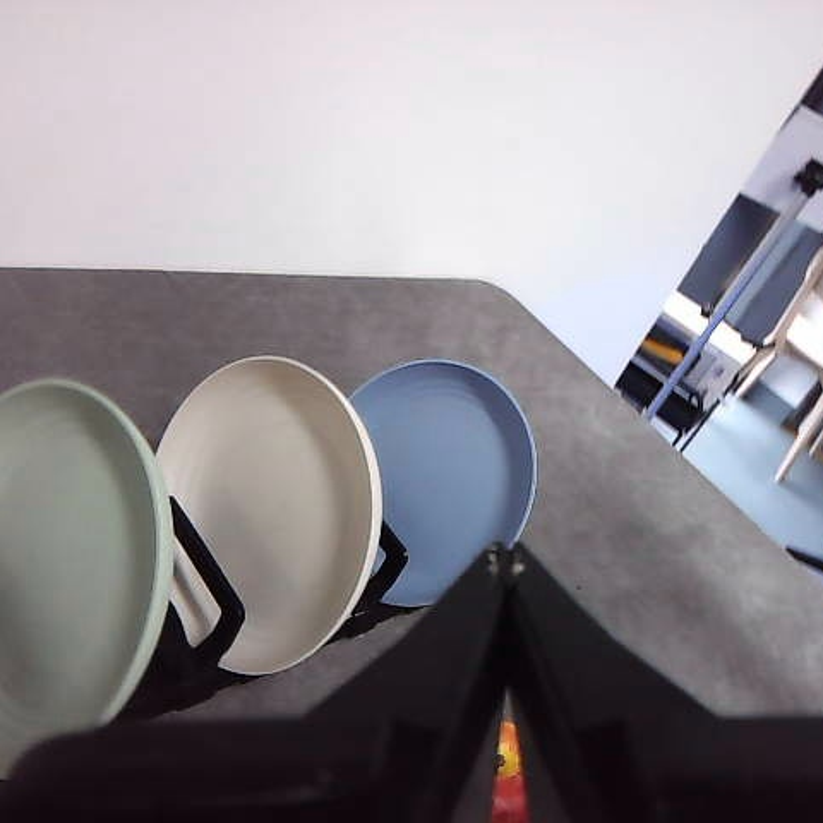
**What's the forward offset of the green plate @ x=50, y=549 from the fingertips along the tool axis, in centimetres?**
25.4 centimetres.

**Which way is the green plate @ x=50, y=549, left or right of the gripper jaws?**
Left.

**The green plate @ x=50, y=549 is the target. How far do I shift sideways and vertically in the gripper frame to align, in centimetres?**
24.5 centimetres left, 14.5 centimetres down.

